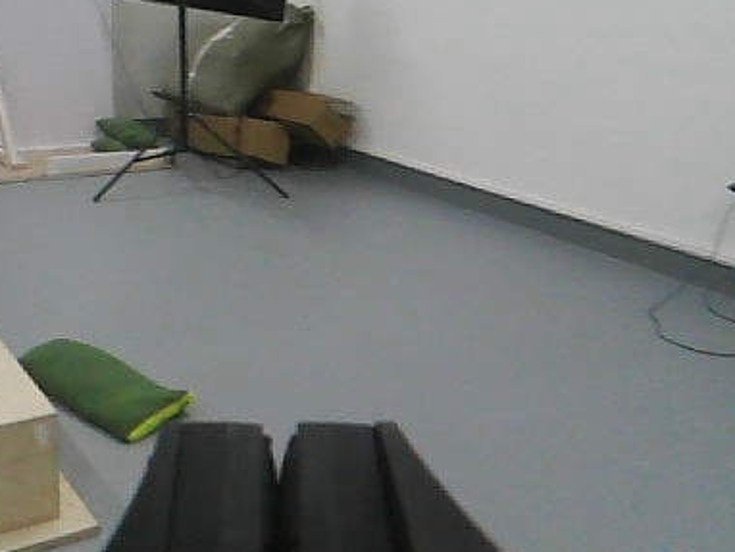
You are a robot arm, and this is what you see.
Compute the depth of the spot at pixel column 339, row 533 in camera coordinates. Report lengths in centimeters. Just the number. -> 10.3
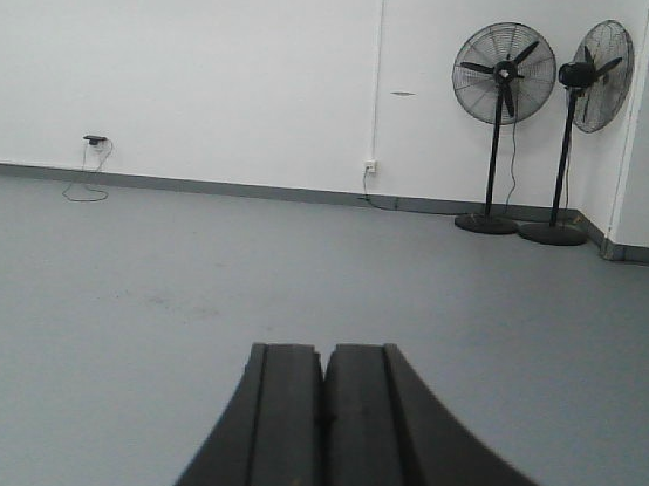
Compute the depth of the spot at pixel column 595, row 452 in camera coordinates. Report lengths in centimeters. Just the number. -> 162.7
